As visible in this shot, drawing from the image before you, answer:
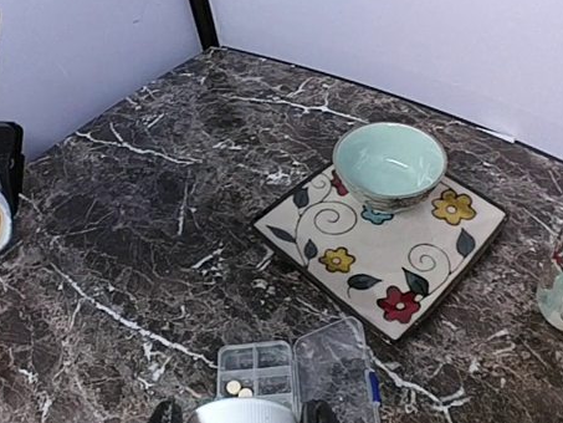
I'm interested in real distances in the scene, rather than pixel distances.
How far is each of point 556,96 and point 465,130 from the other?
14.1 cm

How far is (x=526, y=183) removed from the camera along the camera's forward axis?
47.5 cm

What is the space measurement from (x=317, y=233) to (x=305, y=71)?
0.380 m

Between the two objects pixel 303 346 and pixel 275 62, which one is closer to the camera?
pixel 303 346

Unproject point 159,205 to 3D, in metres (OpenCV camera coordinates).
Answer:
(-0.155, -0.007, 0.528)

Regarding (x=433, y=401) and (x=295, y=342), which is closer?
(x=433, y=401)

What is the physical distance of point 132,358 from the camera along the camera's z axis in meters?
0.381

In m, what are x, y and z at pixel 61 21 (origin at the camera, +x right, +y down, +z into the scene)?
(-0.387, -0.340, 0.636)

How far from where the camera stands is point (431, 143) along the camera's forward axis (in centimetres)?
43.9

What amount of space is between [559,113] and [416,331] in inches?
14.37

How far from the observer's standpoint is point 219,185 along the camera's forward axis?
1.769ft

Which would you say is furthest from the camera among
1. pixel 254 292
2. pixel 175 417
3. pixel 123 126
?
pixel 123 126

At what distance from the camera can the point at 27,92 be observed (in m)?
0.642

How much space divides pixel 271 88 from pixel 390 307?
446 millimetres

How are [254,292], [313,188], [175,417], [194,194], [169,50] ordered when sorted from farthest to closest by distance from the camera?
[169,50] > [194,194] > [313,188] > [254,292] > [175,417]

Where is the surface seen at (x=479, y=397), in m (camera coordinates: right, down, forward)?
(0.172, 0.158, 0.316)

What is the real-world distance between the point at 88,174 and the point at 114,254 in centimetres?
18.4

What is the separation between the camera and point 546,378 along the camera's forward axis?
313 millimetres

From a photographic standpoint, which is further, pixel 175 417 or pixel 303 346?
pixel 303 346

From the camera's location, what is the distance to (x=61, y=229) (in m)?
0.520

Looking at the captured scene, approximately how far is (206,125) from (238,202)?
0.187m

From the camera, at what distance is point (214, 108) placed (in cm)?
67.5

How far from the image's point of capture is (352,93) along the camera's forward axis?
0.655 meters
